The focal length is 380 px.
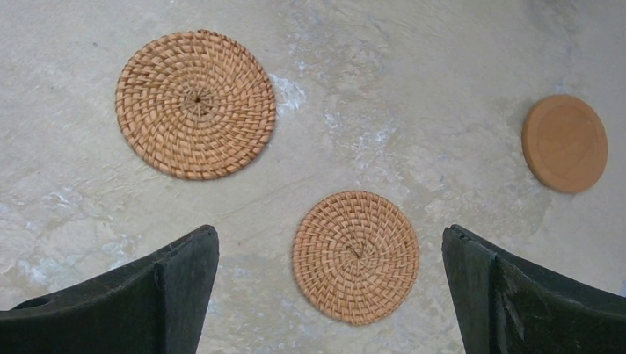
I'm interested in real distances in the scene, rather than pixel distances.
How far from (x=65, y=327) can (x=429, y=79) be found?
0.307m

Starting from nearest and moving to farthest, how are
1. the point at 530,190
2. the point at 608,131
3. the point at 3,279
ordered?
the point at 3,279 → the point at 530,190 → the point at 608,131

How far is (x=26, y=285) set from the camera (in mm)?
244

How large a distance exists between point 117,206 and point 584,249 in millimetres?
385

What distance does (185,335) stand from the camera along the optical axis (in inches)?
4.58

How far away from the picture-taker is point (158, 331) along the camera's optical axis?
0.326 ft

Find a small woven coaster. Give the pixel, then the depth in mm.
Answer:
(355, 256), 282 mm

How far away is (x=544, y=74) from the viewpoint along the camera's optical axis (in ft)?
1.121

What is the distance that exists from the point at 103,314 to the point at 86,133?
0.222 m

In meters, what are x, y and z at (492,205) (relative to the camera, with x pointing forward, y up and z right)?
(0.314, -0.024, 0.153)

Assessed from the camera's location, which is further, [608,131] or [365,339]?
[608,131]

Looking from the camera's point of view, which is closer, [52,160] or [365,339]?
[52,160]

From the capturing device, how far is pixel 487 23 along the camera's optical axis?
0.336 meters

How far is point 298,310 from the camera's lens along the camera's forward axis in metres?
0.273

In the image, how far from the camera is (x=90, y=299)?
79mm

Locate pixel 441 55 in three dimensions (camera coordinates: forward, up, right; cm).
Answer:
(32.3, 10.3, 11.0)

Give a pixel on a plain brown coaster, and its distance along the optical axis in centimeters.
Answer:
(564, 144), 32.9 centimeters

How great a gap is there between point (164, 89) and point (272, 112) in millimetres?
75

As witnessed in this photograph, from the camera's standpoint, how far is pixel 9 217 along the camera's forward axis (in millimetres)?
247

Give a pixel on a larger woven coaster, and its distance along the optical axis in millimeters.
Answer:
(195, 104), 274 millimeters
